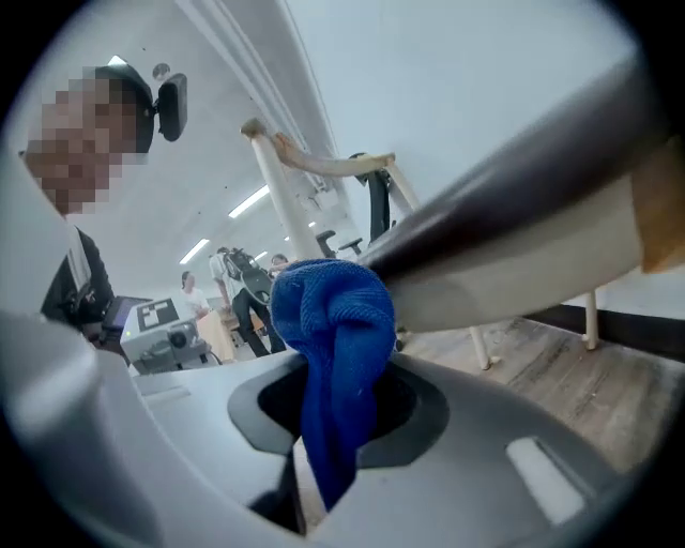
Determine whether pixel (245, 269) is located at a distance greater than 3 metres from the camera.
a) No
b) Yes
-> a)
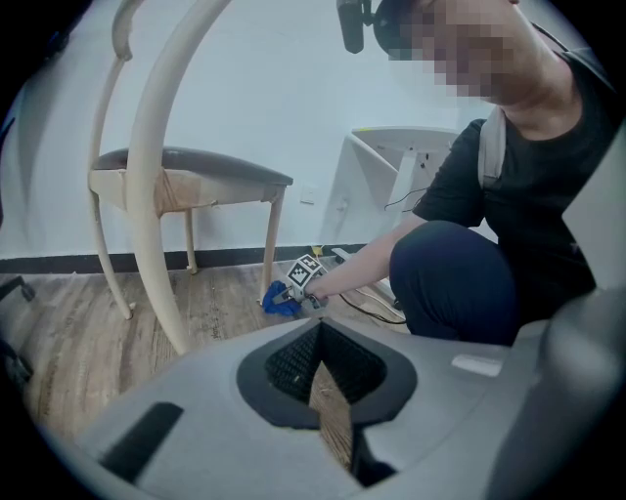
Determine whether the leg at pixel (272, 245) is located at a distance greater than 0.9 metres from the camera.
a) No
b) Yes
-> a)
